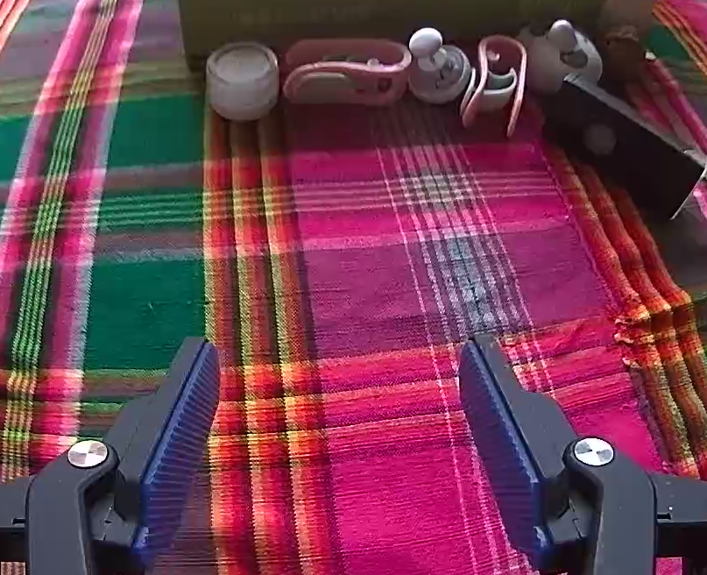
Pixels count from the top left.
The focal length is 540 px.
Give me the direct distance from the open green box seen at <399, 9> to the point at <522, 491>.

Approximately 7.8 in.

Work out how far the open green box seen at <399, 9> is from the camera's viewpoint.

Approximately 8.2 in.

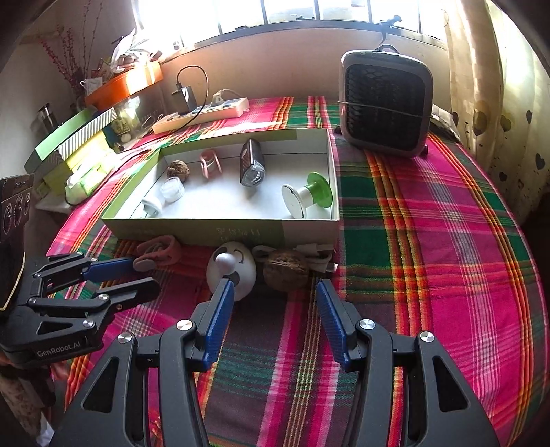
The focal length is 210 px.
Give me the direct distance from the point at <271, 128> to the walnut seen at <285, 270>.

Approximately 10.8 in.

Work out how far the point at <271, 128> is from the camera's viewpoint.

Approximately 12.7 in.

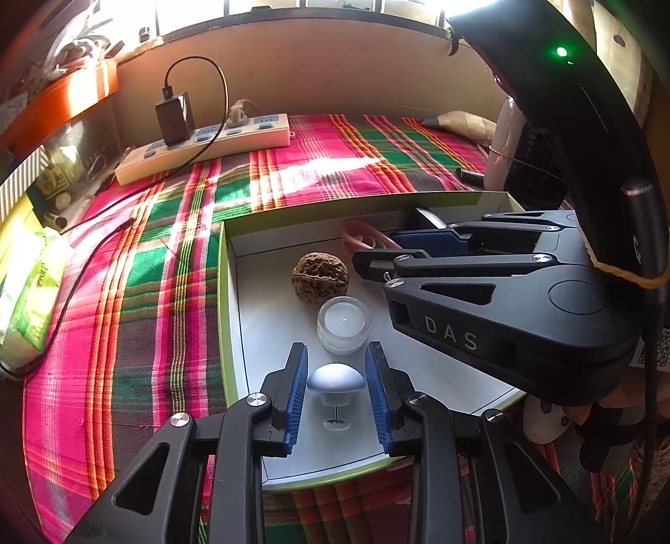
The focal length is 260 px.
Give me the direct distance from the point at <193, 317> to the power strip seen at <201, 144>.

Approximately 9.2 in.

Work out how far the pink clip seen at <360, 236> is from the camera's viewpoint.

Approximately 6.5 in.

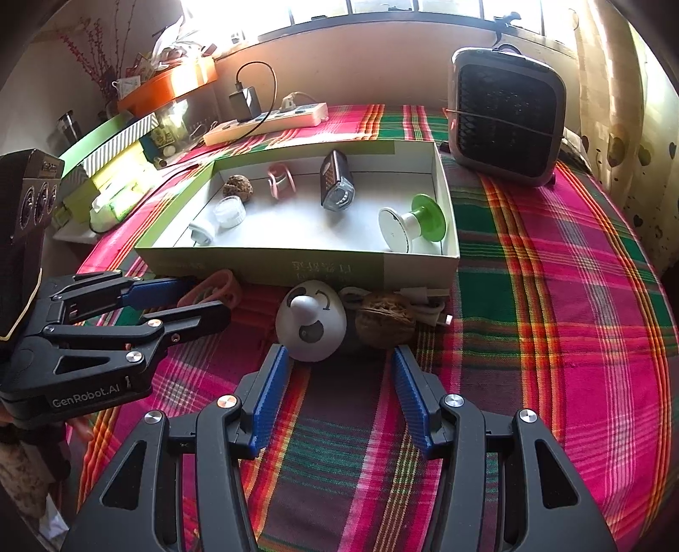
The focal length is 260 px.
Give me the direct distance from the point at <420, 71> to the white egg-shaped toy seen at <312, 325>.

Approximately 22.2 in.

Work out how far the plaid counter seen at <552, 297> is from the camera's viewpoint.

Approximately 5.0 in.

